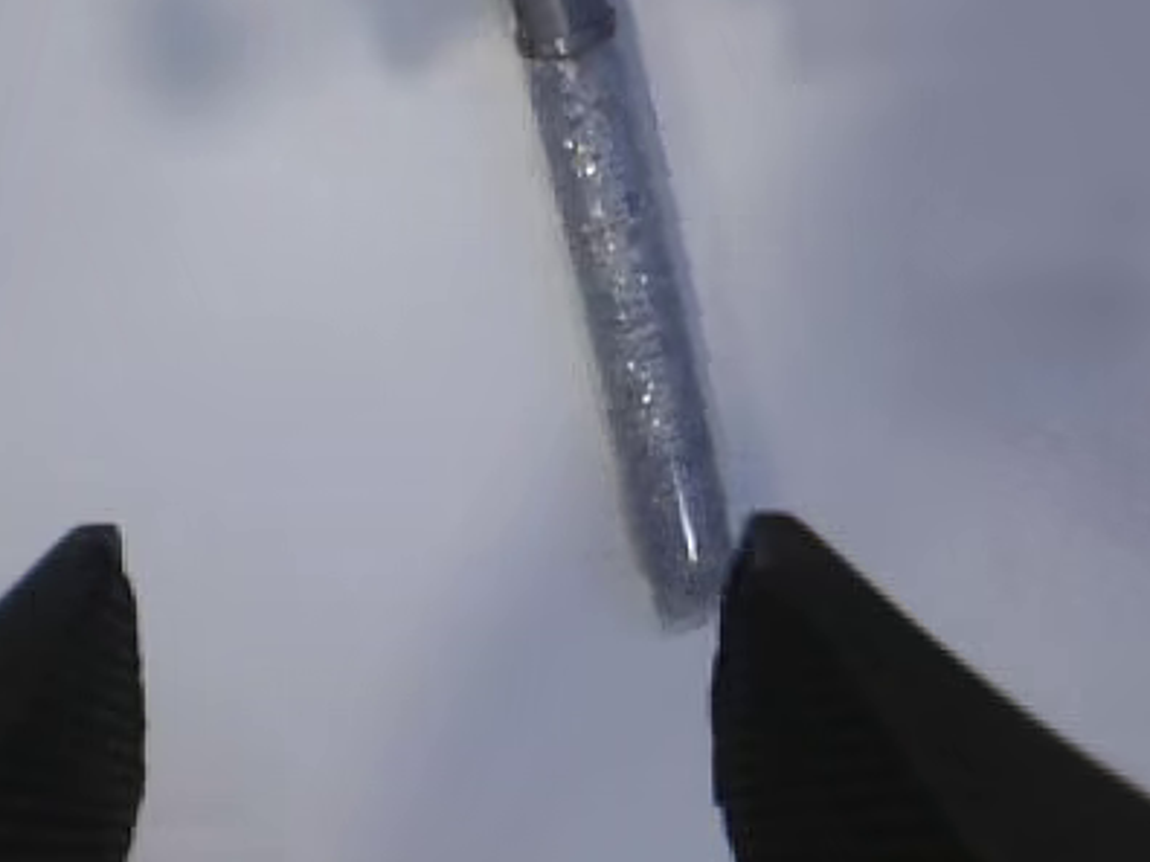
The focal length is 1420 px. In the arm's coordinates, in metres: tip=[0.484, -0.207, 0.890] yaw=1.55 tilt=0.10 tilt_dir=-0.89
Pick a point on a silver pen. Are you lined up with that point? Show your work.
Silver pen: at (605, 175)
Where the gripper would land: (460, 125)
Offset right in the image ≈ 0.020 m
Offset up in the image ≈ -0.003 m
Image right, in the arm's axes = (cos(yaw), sin(yaw)) = (cos(1.55), sin(1.55)) = (0.021, 1.000)
Image up, in the arm's axes = (-sin(yaw), cos(yaw)) = (-1.000, 0.021)
Move = offset right × image right + offset up × image up = 0.020 × (0.021, 1.000) + (-0.003) × (-1.000, 0.021) = (0.003, 0.020) m
Target = tip + move = (0.484, -0.207) + (0.003, 0.020) = (0.487, -0.187) m
Length of the move = √(0.003² + 0.020²) = 0.02022 m
Lined up (within 0.02 m)? 0.02022 ≥ 0.02, so no
